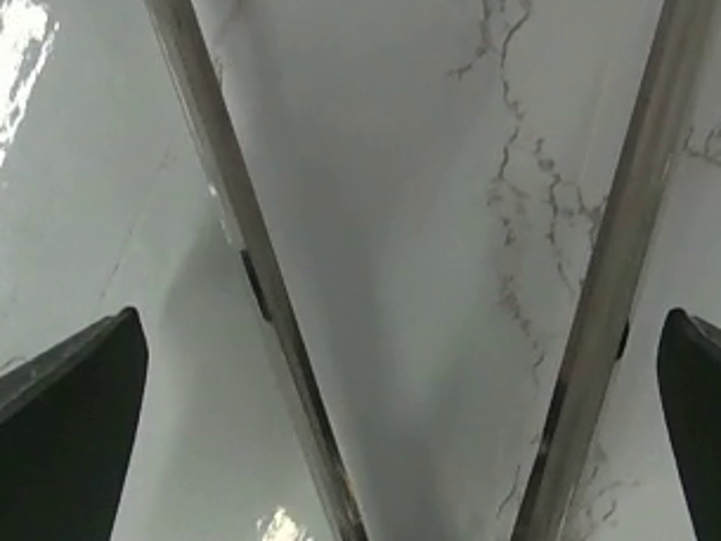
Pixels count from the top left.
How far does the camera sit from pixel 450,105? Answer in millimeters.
That's 159 mm.
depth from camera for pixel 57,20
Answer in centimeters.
Depth: 15.4 cm.
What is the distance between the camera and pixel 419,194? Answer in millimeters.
Close to 163 mm.
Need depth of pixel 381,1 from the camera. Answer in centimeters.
I'd estimate 15.5 cm.
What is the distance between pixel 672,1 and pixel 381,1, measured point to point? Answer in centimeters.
About 5.1 cm.
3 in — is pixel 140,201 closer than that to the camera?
no
